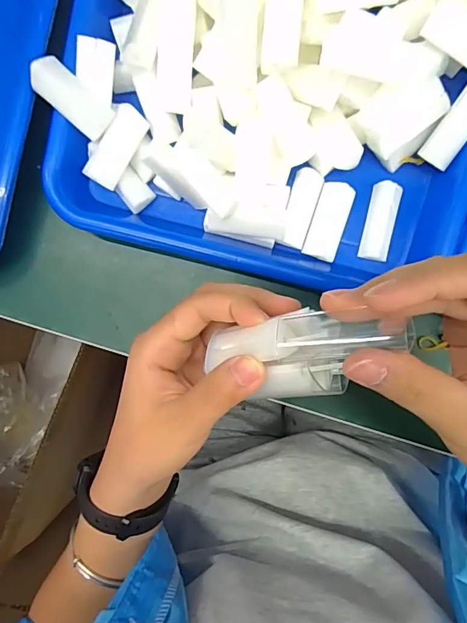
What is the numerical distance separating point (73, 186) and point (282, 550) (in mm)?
297

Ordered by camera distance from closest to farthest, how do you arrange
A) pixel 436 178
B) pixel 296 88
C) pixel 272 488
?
pixel 296 88 < pixel 436 178 < pixel 272 488

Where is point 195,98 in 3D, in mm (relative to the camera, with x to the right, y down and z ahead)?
(-21, -117, 262)

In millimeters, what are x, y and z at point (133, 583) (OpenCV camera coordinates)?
(-57, 156, 237)

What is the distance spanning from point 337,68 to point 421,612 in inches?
11.79

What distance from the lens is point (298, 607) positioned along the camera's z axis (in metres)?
0.236

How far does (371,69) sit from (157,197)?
0.142 metres

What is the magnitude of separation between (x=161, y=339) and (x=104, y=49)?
17.1 cm

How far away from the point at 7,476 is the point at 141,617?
0.638 metres

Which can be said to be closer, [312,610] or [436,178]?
[312,610]

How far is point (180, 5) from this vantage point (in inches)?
9.74

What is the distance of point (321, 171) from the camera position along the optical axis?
0.282 m

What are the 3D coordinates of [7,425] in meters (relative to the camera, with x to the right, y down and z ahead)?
(-0.361, 0.183, 0.688)

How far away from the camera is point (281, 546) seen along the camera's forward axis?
1.082ft

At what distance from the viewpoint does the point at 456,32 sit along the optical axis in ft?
0.829

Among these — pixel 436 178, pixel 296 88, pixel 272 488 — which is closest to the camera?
pixel 296 88

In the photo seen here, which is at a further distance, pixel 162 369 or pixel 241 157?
pixel 241 157

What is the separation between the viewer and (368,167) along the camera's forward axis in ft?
0.941

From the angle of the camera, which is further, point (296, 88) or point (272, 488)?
point (272, 488)

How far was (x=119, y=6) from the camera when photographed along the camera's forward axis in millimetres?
279

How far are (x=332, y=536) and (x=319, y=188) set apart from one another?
0.243 meters

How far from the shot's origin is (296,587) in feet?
0.834

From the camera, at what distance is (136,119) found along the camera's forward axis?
27.3cm
